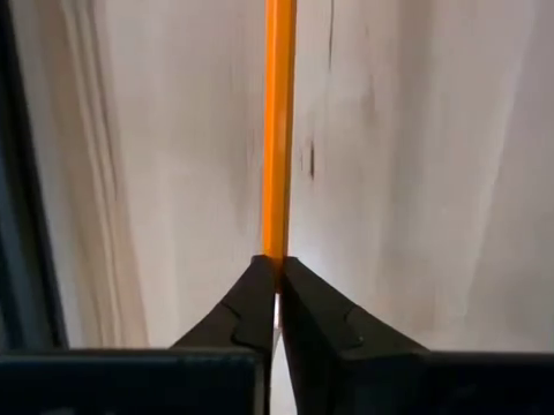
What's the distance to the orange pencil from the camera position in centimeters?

8.7 cm

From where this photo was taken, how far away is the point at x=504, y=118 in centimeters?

14.4 cm

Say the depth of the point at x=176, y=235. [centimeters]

14.6 cm

